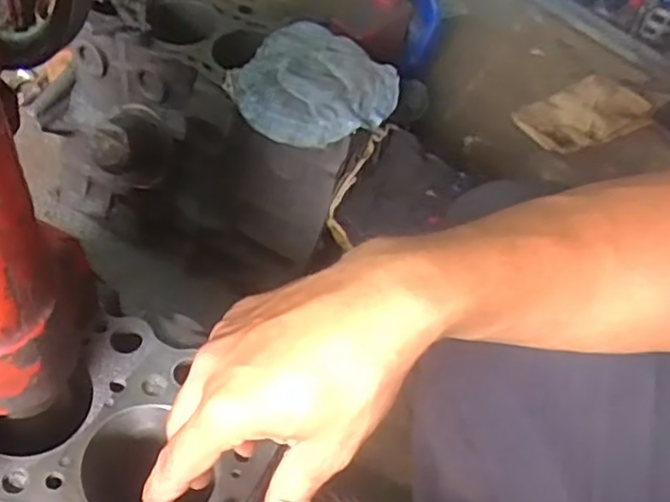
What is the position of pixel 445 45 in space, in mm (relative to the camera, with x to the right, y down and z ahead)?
(175, -348, 1291)

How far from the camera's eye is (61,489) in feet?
1.347

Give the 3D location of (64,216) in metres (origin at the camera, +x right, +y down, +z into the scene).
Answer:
(-0.399, -0.053, 0.942)

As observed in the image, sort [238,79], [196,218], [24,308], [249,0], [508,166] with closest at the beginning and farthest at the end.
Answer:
1. [24,308]
2. [238,79]
3. [196,218]
4. [508,166]
5. [249,0]

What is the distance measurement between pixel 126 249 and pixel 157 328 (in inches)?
17.22

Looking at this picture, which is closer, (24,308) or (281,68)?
(24,308)

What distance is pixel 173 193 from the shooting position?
2.814 feet

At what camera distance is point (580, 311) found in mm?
338

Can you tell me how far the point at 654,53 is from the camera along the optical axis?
52.70 inches

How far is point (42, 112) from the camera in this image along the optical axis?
84.6 cm

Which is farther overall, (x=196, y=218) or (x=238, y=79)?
(x=196, y=218)

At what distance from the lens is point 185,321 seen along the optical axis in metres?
0.525

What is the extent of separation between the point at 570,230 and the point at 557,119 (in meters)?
0.942

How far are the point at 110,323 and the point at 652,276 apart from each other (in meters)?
0.357

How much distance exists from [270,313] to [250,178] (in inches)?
20.90

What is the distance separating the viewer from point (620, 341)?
36.4 centimetres

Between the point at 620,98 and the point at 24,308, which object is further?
the point at 620,98

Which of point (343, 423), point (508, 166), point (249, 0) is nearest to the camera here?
point (343, 423)

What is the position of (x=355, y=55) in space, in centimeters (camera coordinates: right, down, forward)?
(1.4, -21.3, 79.9)

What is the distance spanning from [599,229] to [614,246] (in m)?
0.010

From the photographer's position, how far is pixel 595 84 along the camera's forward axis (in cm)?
128.1

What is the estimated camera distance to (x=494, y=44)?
132.3 centimetres

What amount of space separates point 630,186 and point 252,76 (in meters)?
0.489
